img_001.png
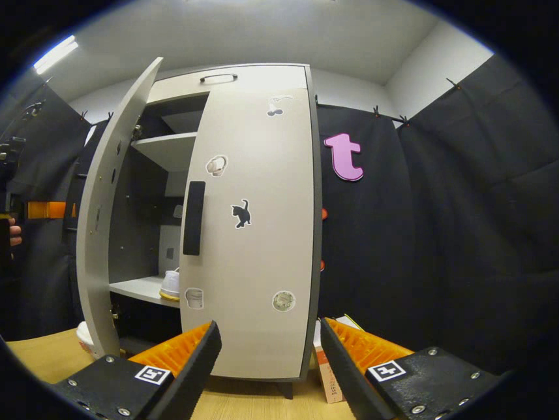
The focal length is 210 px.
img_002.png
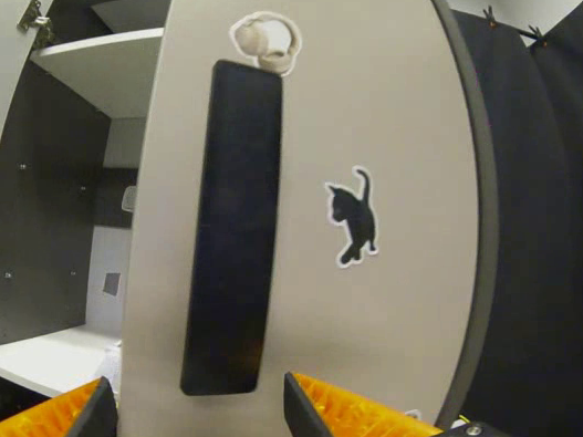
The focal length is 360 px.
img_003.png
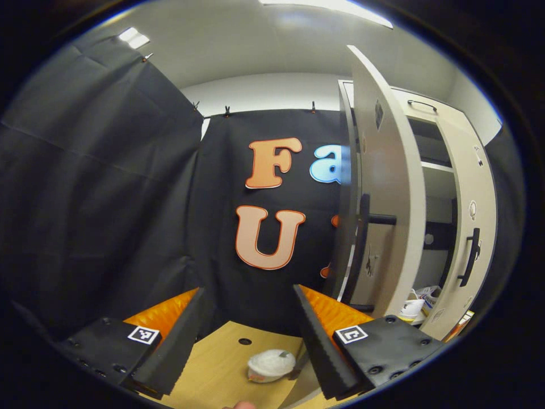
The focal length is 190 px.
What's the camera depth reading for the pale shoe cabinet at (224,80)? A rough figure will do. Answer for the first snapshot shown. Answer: approximately 511 mm
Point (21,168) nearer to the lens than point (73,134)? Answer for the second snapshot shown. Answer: yep
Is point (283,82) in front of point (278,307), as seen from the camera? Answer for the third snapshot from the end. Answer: nope
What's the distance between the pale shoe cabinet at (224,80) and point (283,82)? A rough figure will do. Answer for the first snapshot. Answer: approximately 186 mm
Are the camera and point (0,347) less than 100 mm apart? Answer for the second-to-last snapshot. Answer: nope
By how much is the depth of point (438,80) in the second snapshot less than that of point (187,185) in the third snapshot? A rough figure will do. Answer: 593 mm
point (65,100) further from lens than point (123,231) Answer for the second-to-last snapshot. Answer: nope
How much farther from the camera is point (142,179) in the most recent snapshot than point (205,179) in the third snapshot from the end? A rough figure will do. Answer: 180 mm
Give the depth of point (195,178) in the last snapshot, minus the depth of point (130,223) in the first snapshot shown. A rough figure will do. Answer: 368 mm
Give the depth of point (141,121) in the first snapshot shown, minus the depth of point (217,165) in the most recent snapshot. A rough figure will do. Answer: -459 mm
